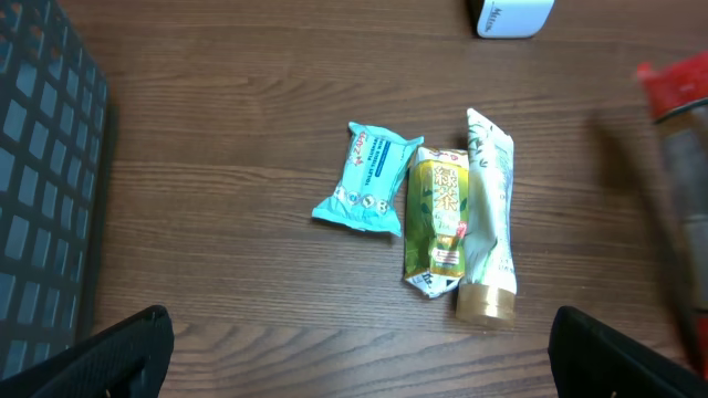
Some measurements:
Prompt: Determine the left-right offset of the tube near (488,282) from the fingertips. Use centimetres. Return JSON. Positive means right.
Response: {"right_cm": 11.2}

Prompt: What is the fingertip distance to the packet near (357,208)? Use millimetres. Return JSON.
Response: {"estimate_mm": 249}

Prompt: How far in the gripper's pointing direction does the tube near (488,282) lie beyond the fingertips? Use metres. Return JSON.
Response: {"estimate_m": 0.171}

